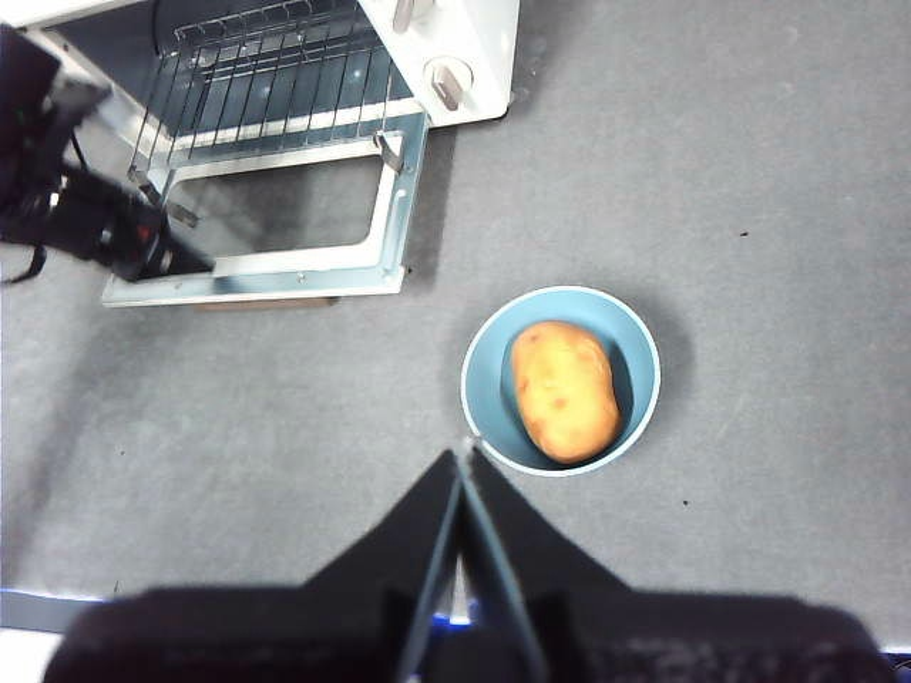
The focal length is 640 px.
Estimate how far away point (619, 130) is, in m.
0.50
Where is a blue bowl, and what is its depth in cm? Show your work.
Location: (491, 383)
Edges: (560, 286), (560, 475)
Apparent size = 475 - 286 = 189 px
Physical size ≈ 11.8 cm
Depth = focal length · physical size / apparent size = 640 · 11.8 / 189 = 40.0 cm
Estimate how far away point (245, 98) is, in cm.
58.2
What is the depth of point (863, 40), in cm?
46.3
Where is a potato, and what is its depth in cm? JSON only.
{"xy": [567, 389], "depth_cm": 37.6}
